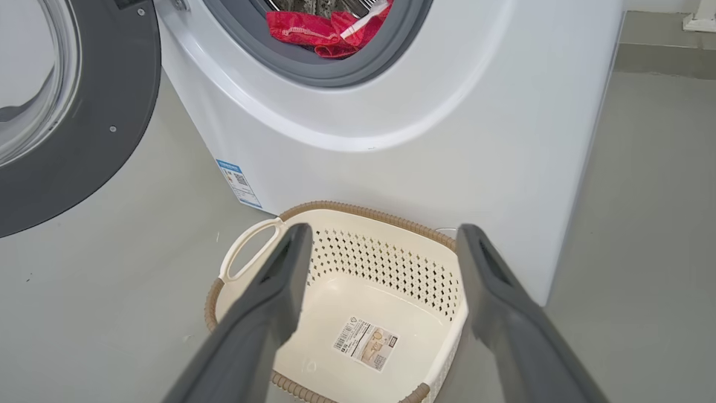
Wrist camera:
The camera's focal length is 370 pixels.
- I want to know how far the surface at x=117, y=279 is from the camera. In centimeters, please.
- I'd estimate 71.5cm.
- I want to know how far the surface at x=640, y=24 is from the camera. In centimeters, please.
- I'd estimate 85.4cm.
- I want to know how far the surface at x=296, y=73 is from the camera. In centimeters, please.
- I'd estimate 45.2cm.
- I want to know how far the surface at x=652, y=227 is from the camera. In centimeters, please.
- I'd estimate 54.3cm.
- I want to know how far the surface at x=45, y=336 is from the camera. In centimeters, please.
- I'd estimate 65.1cm.
